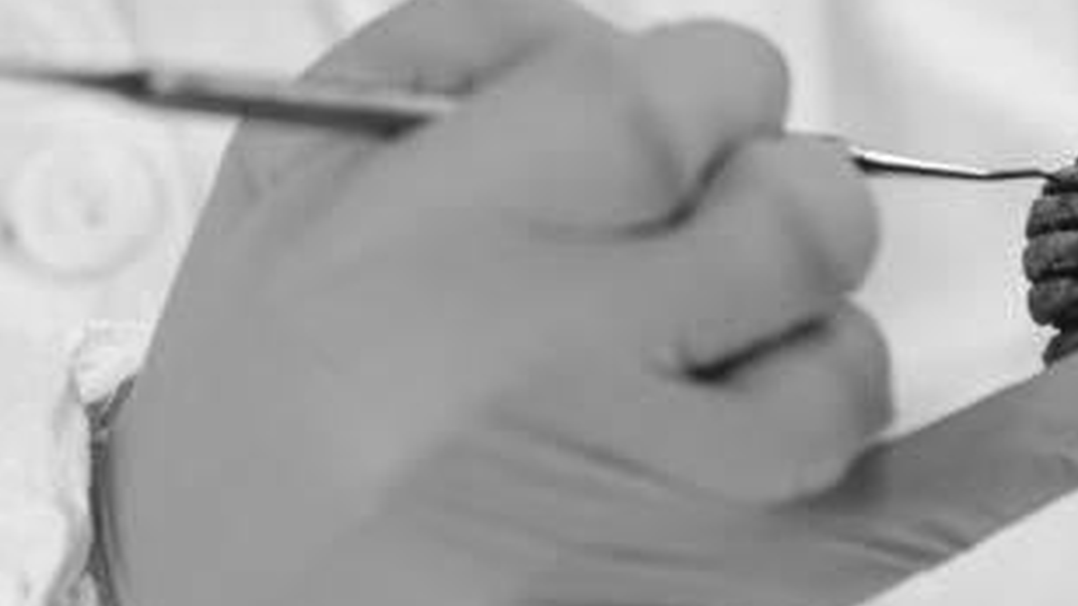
camera range to the lab coat button at column 82, row 208:
695 millimetres.
viewer distance to the metal probe tool:
540 millimetres.
point column 593, row 394 depth (from camera):
536 millimetres.
camera range to point column 551, row 355:
535 millimetres.
point column 281, row 422 depth from viewpoint:
546 millimetres.
point column 75, row 422 depth from viewpoint:
594 millimetres.
